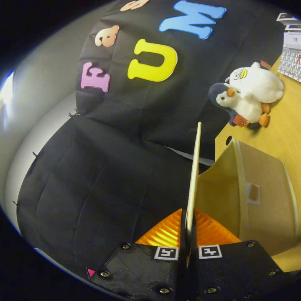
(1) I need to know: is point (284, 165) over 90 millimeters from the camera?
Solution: Yes
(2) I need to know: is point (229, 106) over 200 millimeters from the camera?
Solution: Yes
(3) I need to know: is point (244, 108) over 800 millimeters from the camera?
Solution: No
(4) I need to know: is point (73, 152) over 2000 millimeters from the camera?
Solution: No
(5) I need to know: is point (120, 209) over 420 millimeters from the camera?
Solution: Yes
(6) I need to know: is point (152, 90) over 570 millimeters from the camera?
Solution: Yes
